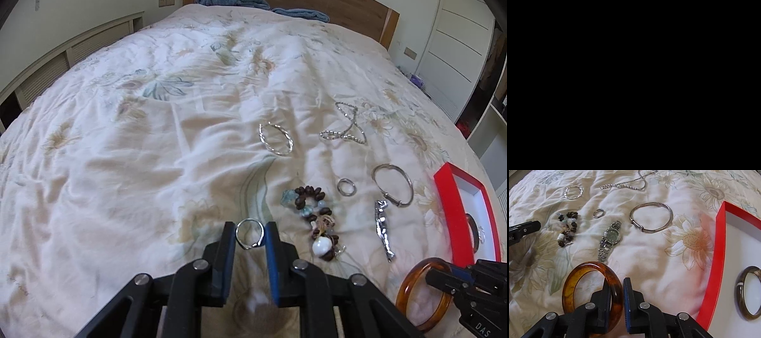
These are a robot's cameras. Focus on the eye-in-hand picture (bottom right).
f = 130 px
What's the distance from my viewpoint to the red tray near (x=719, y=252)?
approximately 110 millimeters
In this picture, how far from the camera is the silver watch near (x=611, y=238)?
approximately 182 millimeters
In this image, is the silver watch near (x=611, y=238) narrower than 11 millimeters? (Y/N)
N
